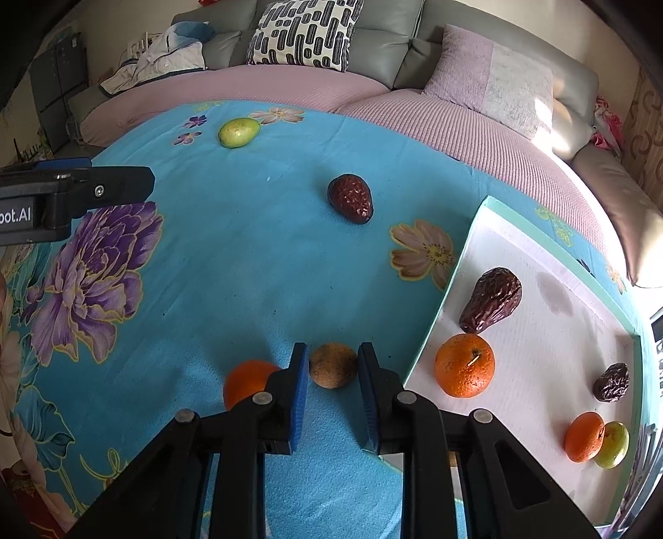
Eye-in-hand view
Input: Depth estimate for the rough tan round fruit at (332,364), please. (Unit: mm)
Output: It's 121 millimeters away.
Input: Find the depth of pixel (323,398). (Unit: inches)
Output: Somewhere near 4.9 inches.
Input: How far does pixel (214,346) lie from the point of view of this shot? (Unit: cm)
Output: Pixel (214,346) sits about 13.4 centimeters away.
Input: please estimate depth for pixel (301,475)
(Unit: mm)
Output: 101 millimeters.
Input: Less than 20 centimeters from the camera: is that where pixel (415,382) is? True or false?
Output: True
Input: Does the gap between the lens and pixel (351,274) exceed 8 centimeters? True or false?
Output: True
